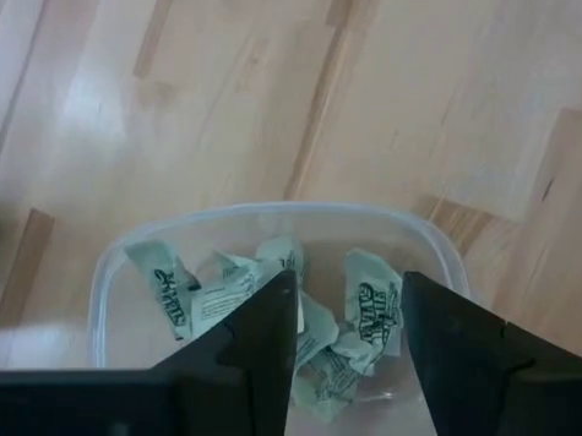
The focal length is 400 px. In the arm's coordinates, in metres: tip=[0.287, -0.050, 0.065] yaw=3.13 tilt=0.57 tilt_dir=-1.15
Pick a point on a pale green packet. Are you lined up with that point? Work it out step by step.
Pale green packet: at (152, 254)
Where the gripper would land: (376, 287)
Gap right in the image ≈ -0.089 m
Gap up in the image ≈ 0.014 m
Image right, in the arm's axes = (cos(yaw), sin(yaw)) = (cos(3.13), sin(3.13)) = (-1.000, 0.012)
Image up, in the arm's axes = (-sin(yaw), cos(yaw)) = (-0.012, -1.000)
Move = gap right × image right + gap up × image up = -0.089 × (-1.000, 0.012) + 0.014 × (-0.012, -1.000) = (0.089, -0.015) m
Target = tip + move = (0.287, -0.050) + (0.089, -0.015) = (0.376, -0.065) m
Length of the move = √(0.089² + (-0.015)²) = 0.090 m
Lined up (within 0.02 m)? 0.090 ≥ 0.02, so no
